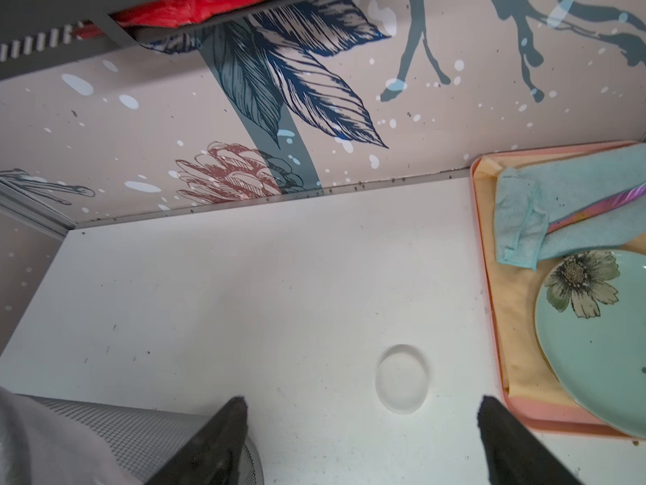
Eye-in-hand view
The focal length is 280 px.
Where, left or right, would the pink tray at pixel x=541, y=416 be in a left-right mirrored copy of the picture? Left.
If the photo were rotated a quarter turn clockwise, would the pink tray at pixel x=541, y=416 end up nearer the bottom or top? Bottom.
